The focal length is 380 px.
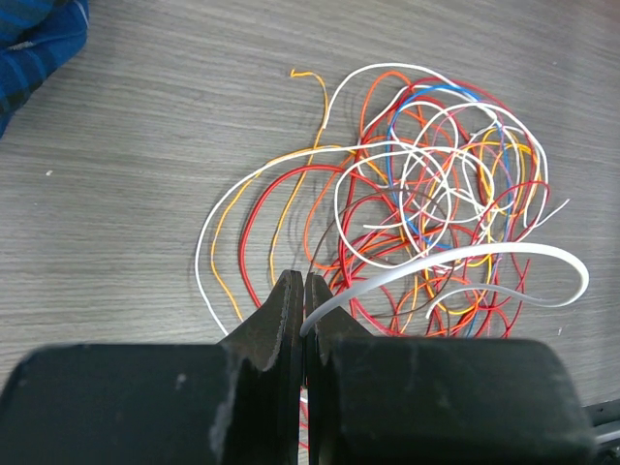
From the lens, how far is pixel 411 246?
0.313m

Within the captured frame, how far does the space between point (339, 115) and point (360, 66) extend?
4.2 centimetres

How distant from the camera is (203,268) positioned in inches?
9.85

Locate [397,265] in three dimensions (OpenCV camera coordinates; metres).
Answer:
(0.067, 0.024, 0.296)

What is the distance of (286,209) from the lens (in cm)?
27.0

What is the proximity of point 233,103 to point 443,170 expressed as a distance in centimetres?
17.1

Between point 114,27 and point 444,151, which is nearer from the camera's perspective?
point 114,27

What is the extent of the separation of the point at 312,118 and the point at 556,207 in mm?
285

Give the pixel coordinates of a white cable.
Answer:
[455, 254]

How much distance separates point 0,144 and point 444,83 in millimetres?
308

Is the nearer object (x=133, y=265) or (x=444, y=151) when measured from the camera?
(x=133, y=265)

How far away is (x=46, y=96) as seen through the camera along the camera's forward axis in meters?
0.206

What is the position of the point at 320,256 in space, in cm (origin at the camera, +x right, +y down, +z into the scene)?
(0.7, 1.6, 28.3)

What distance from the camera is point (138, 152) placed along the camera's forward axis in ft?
0.747

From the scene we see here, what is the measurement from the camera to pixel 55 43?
0.537 feet

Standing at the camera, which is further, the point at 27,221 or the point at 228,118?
the point at 228,118

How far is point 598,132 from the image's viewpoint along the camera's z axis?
0.407m

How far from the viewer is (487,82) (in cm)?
33.6

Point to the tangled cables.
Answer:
(426, 208)
